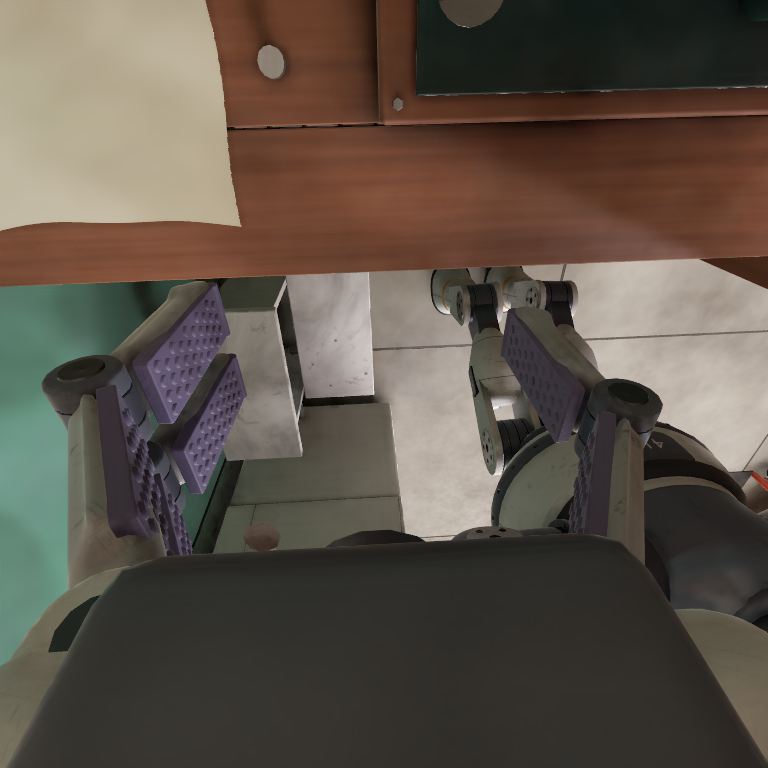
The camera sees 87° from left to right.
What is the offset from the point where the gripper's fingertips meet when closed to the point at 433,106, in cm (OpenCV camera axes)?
(4.7, -22.5, 20.9)

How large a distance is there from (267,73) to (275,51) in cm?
1.7

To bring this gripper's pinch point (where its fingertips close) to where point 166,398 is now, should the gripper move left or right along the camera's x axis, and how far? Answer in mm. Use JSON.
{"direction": "left", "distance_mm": 47}

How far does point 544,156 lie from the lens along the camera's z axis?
1.293 ft

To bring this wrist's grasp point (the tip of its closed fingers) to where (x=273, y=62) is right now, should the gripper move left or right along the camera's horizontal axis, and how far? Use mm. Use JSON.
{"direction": "left", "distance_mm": 87}

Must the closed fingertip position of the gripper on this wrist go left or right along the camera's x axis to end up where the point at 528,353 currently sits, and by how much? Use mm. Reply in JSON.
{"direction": "right", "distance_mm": 48}

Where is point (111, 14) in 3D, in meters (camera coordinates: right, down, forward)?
(-0.217, -0.294, 0.320)

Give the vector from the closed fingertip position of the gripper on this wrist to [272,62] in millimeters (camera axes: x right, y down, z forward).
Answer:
(-88, -257, 202)

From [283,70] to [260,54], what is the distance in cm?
2.1

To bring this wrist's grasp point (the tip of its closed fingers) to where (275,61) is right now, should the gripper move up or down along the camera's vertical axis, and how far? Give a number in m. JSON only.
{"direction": "up", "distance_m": 0.258}

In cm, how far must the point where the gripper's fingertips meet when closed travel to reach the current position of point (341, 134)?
33.1

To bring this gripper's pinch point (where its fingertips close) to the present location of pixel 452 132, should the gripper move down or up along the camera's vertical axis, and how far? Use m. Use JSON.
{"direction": "up", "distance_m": 0.227}

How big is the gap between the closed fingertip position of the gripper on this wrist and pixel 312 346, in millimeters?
1009

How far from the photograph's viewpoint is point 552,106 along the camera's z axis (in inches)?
13.63

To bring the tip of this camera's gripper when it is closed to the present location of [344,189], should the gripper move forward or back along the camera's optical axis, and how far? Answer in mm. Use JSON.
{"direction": "forward", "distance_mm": 269}

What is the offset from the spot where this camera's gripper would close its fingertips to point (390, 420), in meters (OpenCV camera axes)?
(0.028, 0.140, 1.292)

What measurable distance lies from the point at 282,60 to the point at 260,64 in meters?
0.02

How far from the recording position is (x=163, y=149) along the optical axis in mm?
373

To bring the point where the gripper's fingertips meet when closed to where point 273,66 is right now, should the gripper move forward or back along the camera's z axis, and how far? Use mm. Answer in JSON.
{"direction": "forward", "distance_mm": 203}

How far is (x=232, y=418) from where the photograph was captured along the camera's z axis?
13.6 centimetres
